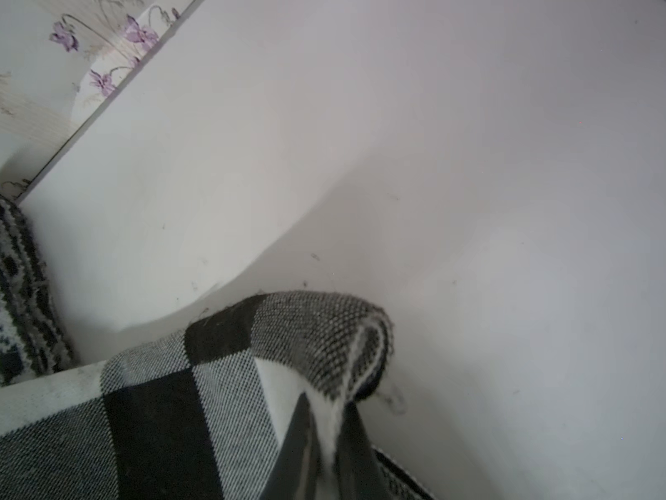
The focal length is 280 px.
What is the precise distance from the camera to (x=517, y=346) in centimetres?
14.3

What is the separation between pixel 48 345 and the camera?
198 mm

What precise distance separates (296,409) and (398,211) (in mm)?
111

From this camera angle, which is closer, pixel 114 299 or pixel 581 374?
pixel 581 374

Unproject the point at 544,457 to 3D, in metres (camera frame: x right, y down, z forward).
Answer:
(0.099, 0.091, 0.138)

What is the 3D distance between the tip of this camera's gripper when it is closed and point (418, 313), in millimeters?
81

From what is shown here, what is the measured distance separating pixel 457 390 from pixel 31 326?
0.290 metres

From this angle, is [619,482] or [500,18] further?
[500,18]

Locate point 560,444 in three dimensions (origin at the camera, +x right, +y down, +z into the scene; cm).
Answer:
(10.6, 8.4, 13.7)

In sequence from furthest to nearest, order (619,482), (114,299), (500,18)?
(114,299) > (500,18) > (619,482)

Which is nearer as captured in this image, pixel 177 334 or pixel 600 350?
pixel 600 350

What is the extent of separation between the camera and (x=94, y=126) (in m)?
0.230

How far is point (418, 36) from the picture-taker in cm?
16.5

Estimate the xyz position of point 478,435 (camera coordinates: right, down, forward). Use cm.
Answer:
(7.3, 8.7, 14.5)

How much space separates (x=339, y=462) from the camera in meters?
0.071

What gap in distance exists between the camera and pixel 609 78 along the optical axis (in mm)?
142

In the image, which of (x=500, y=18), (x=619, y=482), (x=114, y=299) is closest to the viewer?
(x=619, y=482)

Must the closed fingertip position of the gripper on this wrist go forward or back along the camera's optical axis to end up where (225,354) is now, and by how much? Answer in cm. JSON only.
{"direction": "forward", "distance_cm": 4.7}

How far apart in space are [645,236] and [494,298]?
0.067 meters

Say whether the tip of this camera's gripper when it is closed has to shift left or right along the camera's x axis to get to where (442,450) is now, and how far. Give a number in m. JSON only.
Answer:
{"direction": "right", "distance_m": 0.061}

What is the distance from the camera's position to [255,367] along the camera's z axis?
13.3 centimetres

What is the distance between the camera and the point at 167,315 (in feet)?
0.642

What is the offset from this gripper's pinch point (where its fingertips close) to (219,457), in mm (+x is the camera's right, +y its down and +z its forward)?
(-56, 53, 52)

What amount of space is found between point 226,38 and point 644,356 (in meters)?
0.295

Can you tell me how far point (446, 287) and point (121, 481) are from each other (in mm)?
216

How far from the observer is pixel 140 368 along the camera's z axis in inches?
6.46
